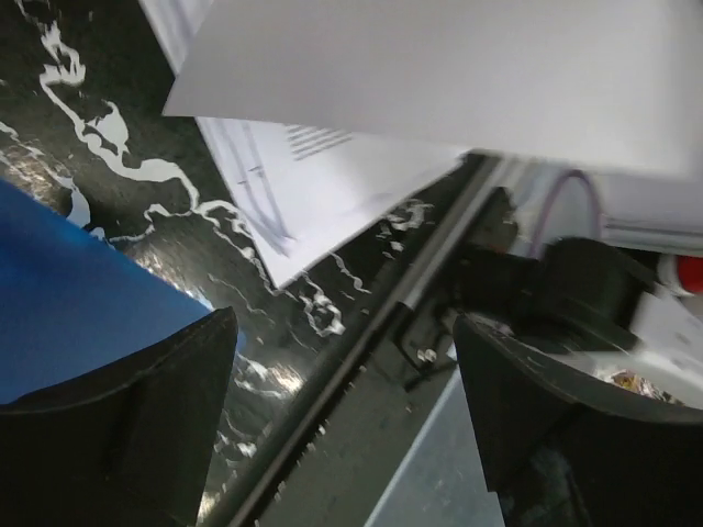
> If you stretched a string from the spot at pixel x=374, y=483 straight to the spot at pixel x=387, y=407, how long would it be in inches? No need to be exact. Answer in JSON.
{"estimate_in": 3}
> More than 20 inches between the camera and the spot at pixel x=678, y=311? Answer in JSON.
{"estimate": false}
> Guess how far the spot at pixel x=196, y=489 is from the lens. I need it in inches. No need to be exact. Answer in JSON.
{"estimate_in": 4}
> Is the spot at pixel x=155, y=166 at a shallower depth than the spot at pixel x=387, y=407? Answer in JSON.
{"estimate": true}
